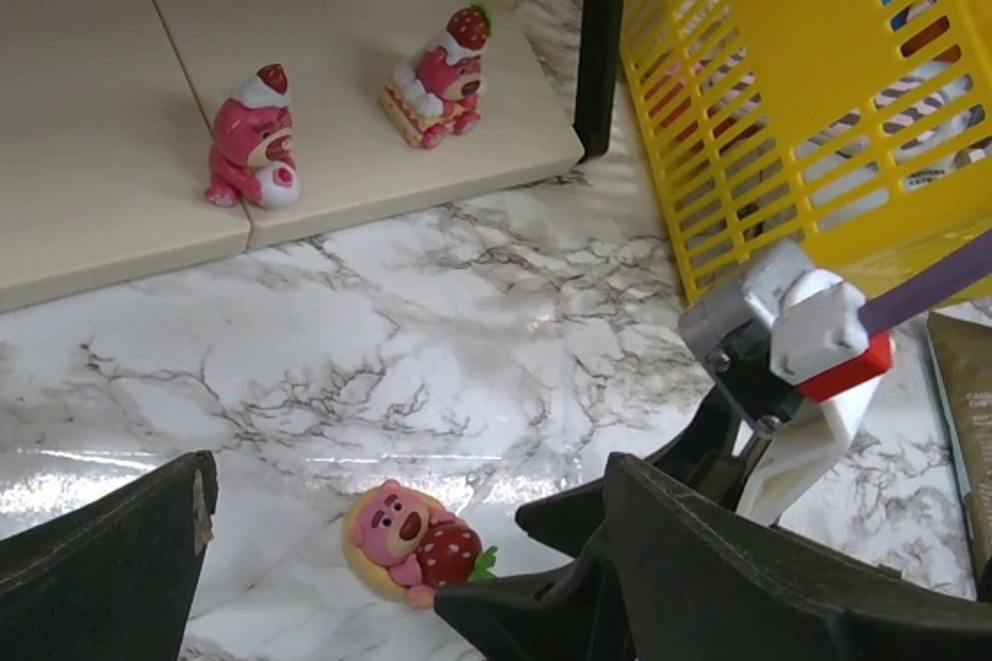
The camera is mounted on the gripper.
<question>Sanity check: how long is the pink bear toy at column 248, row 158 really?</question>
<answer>0.056 m</answer>
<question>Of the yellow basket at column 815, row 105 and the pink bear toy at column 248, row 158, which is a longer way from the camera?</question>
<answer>the yellow basket</answer>
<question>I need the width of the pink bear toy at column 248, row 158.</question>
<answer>0.034 m</answer>
